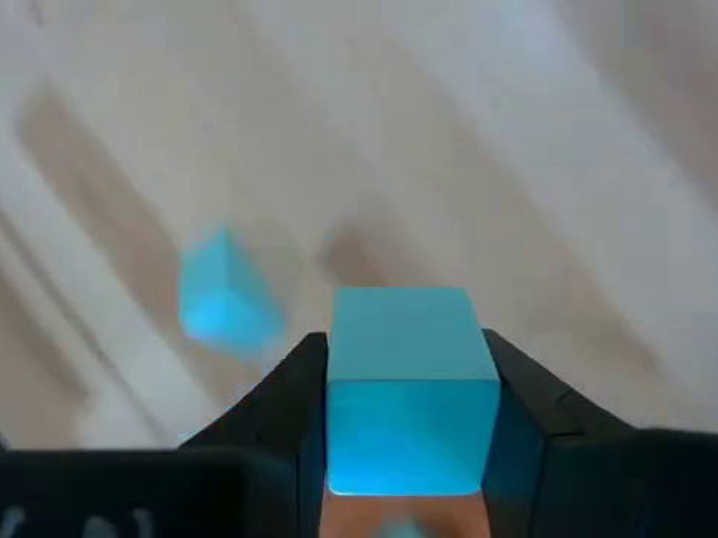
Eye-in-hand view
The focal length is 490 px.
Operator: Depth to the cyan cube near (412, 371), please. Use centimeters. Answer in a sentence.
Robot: Seen from the camera, the cyan cube near (412, 371) lies at a depth of 7.7 cm.
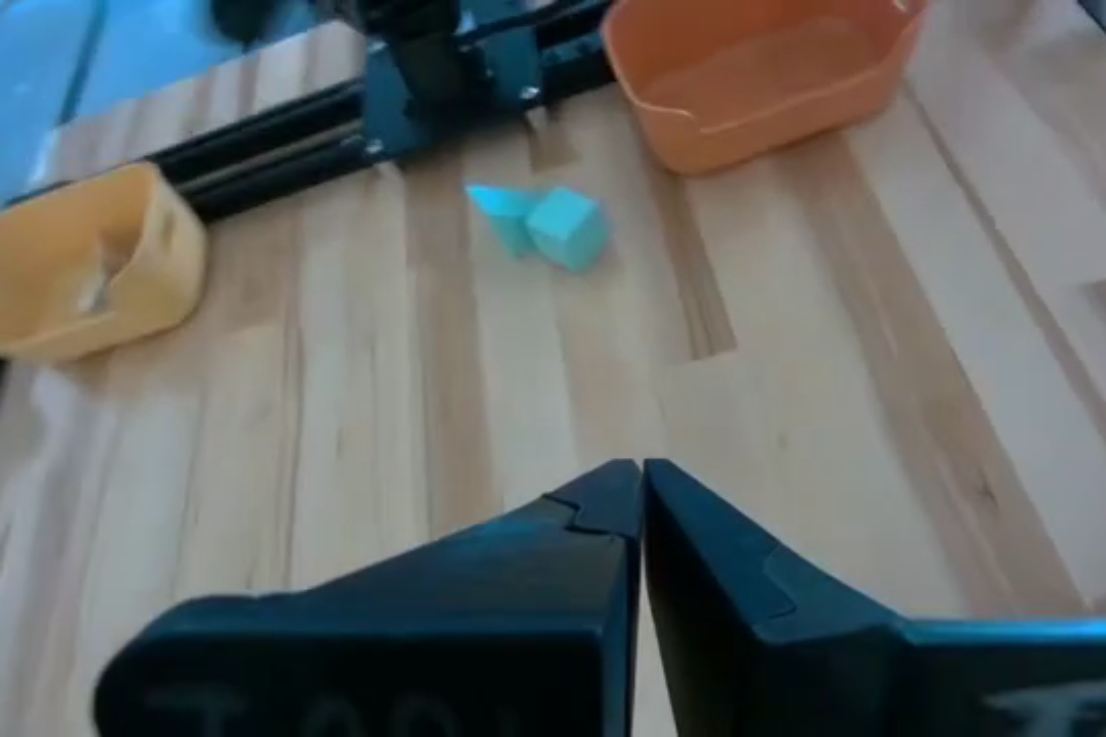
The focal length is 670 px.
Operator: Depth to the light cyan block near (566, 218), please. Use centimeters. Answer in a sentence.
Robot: Seen from the camera, the light cyan block near (566, 218) lies at a depth of 35.2 cm.
